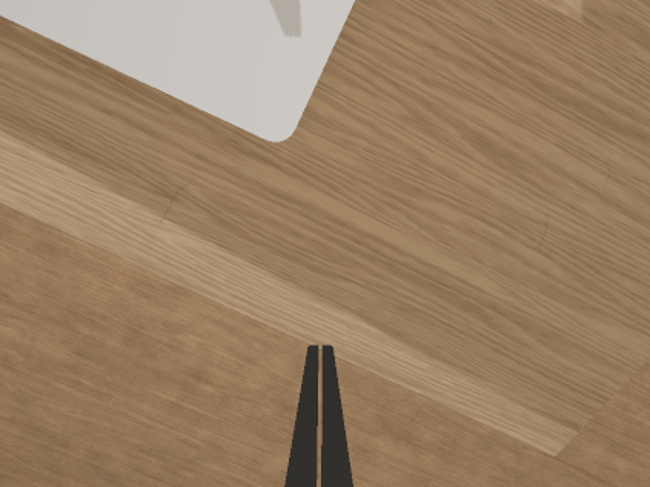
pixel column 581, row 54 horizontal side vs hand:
right
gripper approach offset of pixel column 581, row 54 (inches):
5.1
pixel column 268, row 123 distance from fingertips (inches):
5.3
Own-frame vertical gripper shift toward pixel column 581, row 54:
up
